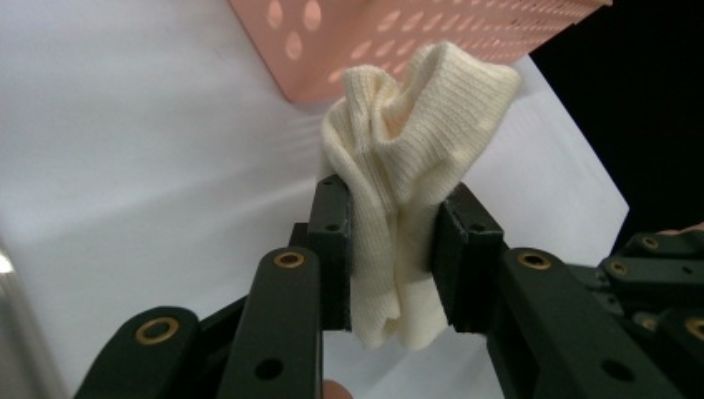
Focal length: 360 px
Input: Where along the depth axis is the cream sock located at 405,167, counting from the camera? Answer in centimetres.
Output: Maybe 8.7 cm.
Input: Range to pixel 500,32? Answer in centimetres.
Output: 21.0 cm from the camera.
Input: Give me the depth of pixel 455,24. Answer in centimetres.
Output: Roughly 15.9 cm.
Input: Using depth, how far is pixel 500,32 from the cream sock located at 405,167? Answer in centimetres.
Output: Roughly 16.9 cm in a straight line.
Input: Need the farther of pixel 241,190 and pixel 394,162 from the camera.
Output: The more distant is pixel 241,190.
